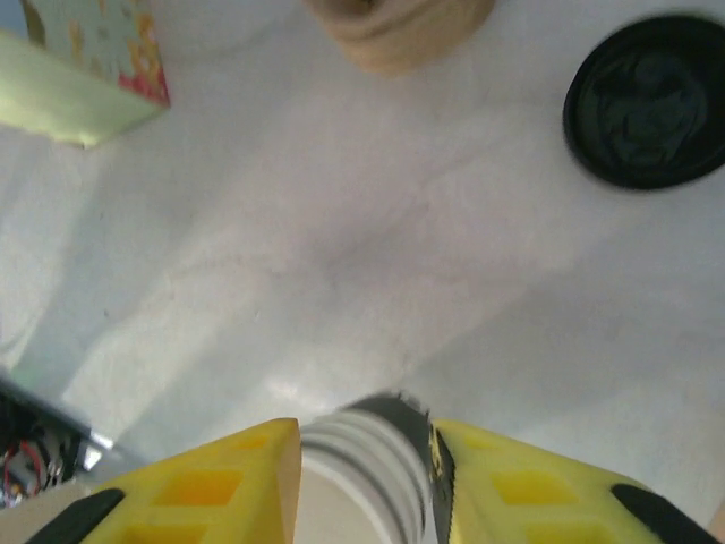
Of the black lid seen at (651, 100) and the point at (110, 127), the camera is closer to the black lid seen at (651, 100).
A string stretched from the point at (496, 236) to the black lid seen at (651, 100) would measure 11.3 centimeters.
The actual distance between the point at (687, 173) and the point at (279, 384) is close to 30.1 centimeters.
